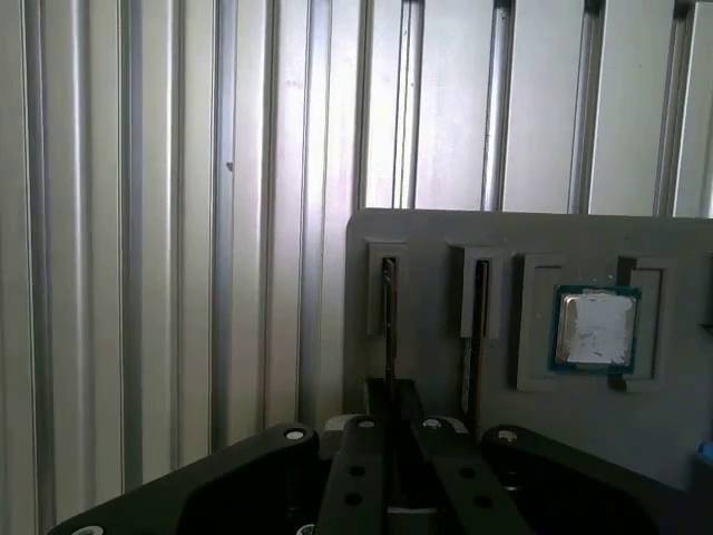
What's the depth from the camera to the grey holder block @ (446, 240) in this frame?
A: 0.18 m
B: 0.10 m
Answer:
A
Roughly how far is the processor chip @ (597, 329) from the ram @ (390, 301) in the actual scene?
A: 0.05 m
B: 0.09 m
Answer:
B
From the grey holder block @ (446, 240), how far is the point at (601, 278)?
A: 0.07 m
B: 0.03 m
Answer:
A
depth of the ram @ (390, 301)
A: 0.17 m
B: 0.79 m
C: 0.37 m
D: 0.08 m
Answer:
A
